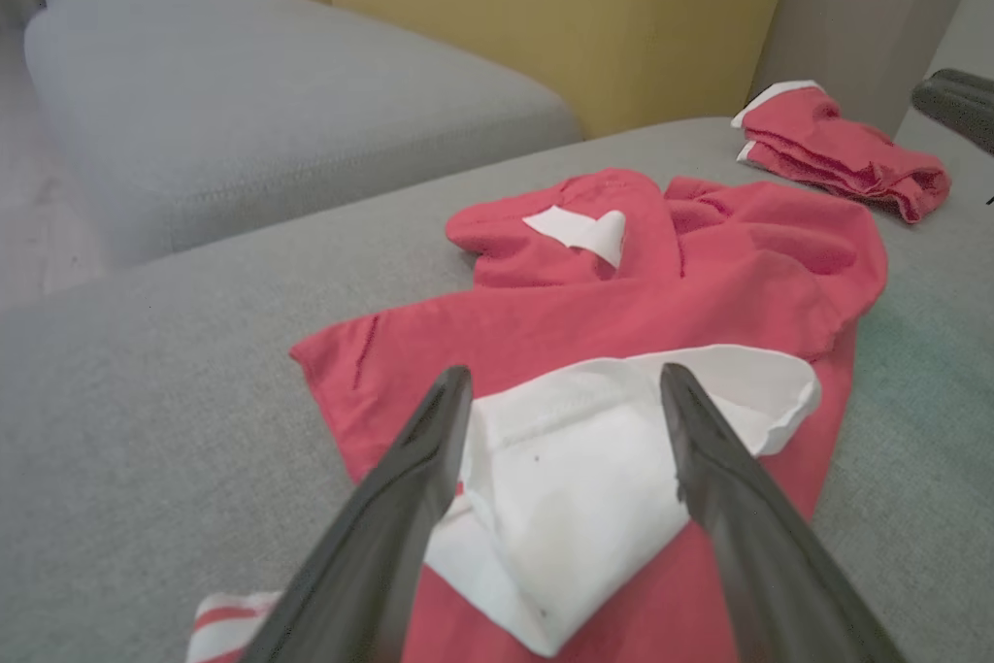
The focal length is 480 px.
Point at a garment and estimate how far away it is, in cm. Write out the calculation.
Position in the image: (811, 147)
Edge pixels: (743, 109), (949, 184)
Size in the image = sqrt((949 - 743)^2 + (184 - 109)^2) = 219 px
Actual size: about 18.5 cm
Distance from the camera = focal length * actual size / size in the image = 480 * 18.5 / 219 = 40.5 cm
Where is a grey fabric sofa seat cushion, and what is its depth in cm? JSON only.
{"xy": [250, 108], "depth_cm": 47.4}
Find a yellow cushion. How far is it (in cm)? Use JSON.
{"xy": [639, 40], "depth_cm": 61.8}
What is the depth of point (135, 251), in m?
0.42
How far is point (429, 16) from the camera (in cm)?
91.5
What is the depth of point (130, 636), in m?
0.12
